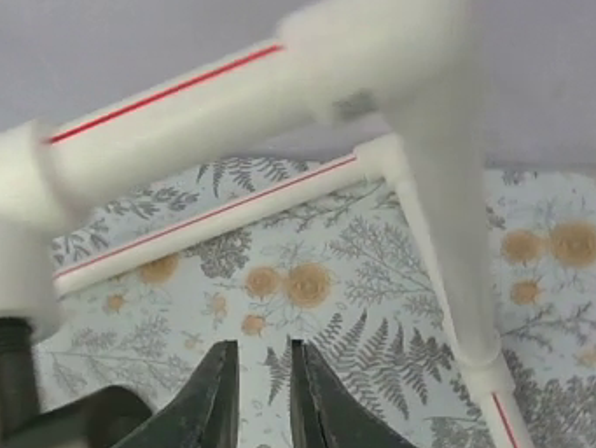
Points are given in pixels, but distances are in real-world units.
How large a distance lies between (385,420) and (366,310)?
0.091m

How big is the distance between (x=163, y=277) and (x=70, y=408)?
477 millimetres

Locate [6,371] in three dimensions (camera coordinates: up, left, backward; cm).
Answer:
(-3.9, 7.7, -17.5)

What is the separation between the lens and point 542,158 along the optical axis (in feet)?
1.887

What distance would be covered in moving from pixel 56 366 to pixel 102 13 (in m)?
0.310

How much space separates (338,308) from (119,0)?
0.291 metres

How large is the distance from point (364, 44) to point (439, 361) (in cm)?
39.2

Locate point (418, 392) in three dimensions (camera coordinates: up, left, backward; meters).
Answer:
(-0.129, -0.092, -0.519)

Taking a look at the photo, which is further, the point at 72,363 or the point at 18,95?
the point at 18,95

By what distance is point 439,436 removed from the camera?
501 millimetres

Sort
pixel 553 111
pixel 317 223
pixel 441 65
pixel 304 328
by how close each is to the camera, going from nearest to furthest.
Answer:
pixel 441 65 < pixel 553 111 < pixel 304 328 < pixel 317 223

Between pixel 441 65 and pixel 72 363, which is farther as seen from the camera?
pixel 72 363

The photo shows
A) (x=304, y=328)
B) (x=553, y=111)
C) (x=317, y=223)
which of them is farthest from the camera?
(x=317, y=223)

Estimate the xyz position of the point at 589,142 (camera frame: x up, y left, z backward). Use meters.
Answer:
(0.063, -0.229, -0.550)

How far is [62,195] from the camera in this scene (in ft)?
0.613

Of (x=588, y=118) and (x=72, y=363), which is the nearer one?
(x=588, y=118)

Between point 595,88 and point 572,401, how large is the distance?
0.223m

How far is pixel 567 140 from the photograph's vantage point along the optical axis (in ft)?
1.813

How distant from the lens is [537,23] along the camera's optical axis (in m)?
0.455

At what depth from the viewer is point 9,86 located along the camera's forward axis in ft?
2.094

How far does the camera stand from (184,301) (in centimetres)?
60.5

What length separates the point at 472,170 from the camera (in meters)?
0.239

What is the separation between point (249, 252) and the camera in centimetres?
61.1
